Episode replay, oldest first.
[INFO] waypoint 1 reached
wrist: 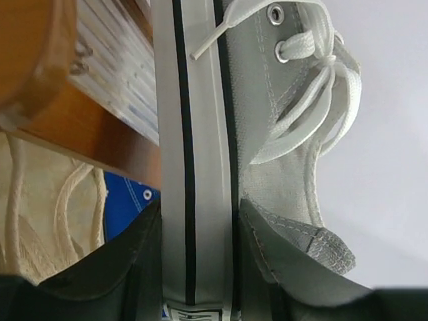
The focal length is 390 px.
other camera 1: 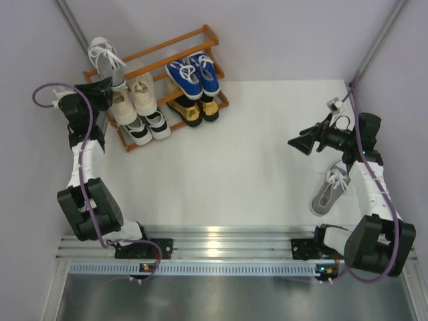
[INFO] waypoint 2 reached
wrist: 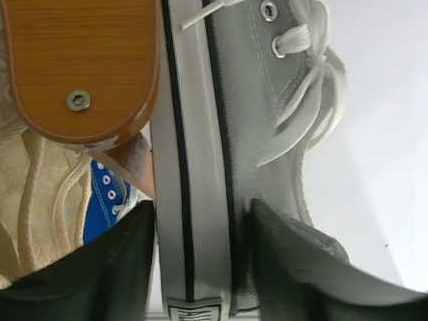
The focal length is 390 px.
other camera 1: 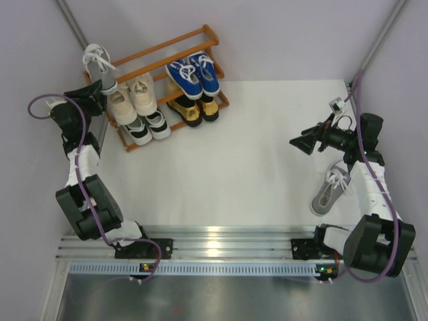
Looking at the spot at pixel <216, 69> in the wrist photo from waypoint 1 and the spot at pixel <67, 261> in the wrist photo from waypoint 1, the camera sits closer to the spot at pixel <216, 69> in the wrist photo from waypoint 1.
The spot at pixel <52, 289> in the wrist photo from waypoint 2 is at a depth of 2.5 inches.
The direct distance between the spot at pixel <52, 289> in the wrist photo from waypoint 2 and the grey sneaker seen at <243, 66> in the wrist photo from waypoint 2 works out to 3.8 inches.
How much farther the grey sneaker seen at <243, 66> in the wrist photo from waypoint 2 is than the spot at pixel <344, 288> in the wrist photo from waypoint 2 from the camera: 2.7 inches.
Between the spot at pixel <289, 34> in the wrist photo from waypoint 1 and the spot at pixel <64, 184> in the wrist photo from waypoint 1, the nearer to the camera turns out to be the spot at pixel <289, 34> in the wrist photo from waypoint 1.
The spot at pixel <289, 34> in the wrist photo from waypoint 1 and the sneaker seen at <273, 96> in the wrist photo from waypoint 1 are 1.2 inches apart.
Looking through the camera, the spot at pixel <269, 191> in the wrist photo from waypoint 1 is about 6.5 inches away.
